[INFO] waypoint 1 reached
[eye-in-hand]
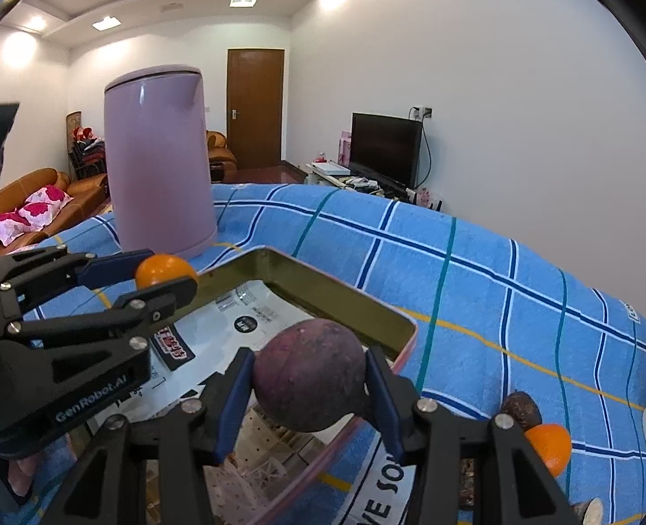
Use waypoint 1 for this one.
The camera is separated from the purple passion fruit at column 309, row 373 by 9.0 cm.
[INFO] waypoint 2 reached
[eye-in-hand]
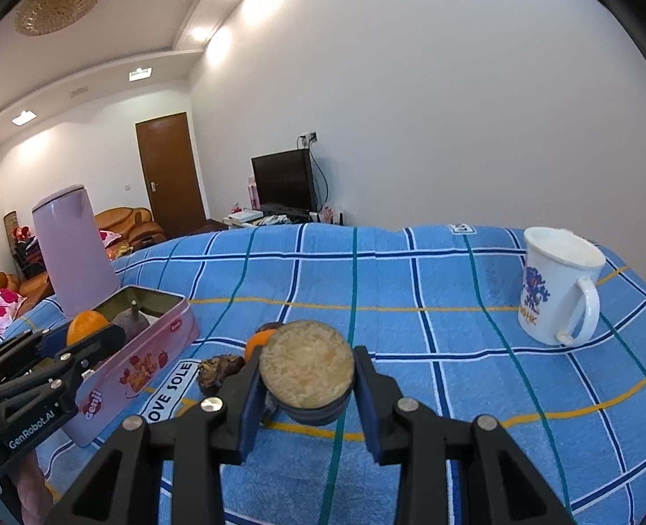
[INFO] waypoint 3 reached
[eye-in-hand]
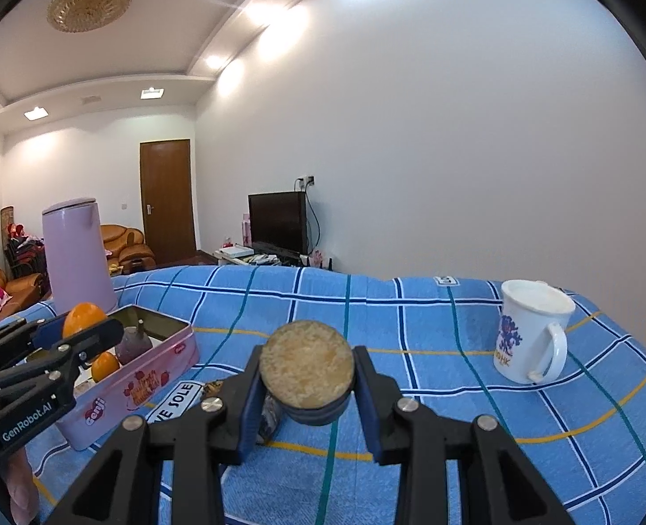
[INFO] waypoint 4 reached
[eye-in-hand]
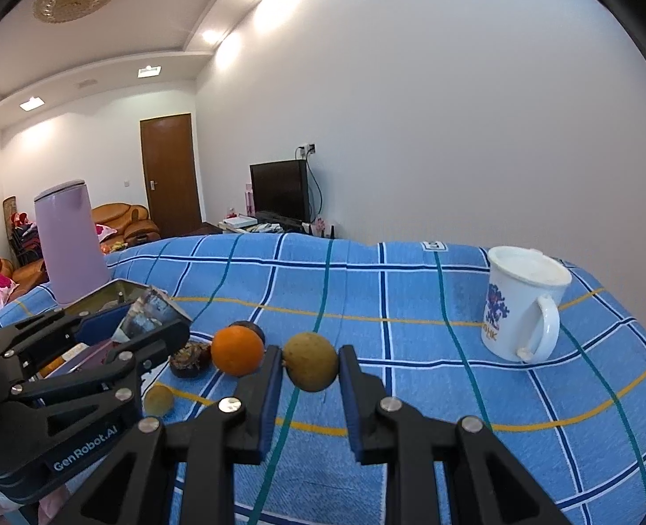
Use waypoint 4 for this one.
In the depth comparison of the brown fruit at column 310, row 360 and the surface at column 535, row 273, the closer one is the brown fruit at column 310, row 360.
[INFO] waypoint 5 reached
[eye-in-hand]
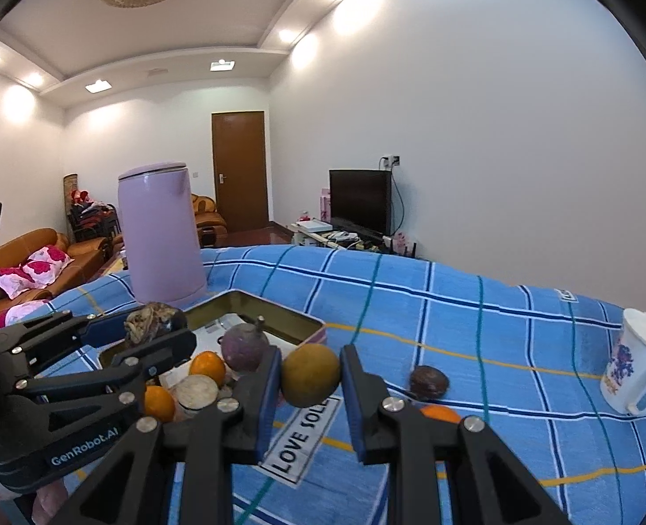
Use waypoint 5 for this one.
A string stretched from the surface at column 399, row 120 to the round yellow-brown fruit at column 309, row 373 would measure 193.2 cm.
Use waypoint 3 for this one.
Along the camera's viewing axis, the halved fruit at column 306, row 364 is 9.7 cm out.
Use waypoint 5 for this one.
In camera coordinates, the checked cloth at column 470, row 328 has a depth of 30.0 cm.
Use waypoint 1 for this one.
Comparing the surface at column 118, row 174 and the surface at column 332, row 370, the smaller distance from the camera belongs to the surface at column 332, row 370.
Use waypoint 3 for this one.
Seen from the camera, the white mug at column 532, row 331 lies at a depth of 20.7 cm.
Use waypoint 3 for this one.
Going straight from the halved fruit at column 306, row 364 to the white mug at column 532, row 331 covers 24.8 cm.
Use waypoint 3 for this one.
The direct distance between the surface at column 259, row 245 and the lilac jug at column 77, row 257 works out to 204.1 cm.
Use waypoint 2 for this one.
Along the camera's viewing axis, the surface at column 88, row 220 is 33.7 cm out.
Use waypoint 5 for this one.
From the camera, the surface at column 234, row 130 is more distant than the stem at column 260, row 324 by 370.2 cm.
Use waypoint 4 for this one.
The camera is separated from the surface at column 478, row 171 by 101.2 cm.
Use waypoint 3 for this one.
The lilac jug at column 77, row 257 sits 31.8 cm from the camera.
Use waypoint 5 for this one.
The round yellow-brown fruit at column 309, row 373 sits 10.1 cm from the camera.
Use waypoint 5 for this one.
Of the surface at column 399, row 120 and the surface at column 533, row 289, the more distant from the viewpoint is the surface at column 399, row 120.
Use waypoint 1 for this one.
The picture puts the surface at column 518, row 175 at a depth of 102.0 cm.
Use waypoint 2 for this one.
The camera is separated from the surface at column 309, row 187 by 177.8 cm.
